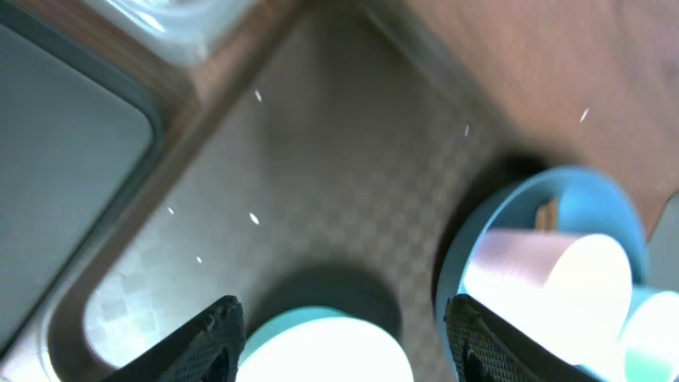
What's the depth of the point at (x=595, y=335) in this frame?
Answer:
The point at (x=595, y=335) sits about 21.3cm away.
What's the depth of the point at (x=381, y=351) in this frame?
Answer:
The point at (x=381, y=351) sits about 21.5cm away.
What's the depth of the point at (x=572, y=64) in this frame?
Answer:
The point at (x=572, y=64) sits about 31.2cm away.
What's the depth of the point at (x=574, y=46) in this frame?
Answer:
The point at (x=574, y=46) sits about 31.0cm away.
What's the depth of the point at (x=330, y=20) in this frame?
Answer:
The point at (x=330, y=20) sits about 22.3cm away.
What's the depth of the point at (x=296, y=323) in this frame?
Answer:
The point at (x=296, y=323) sits about 20.1cm away.
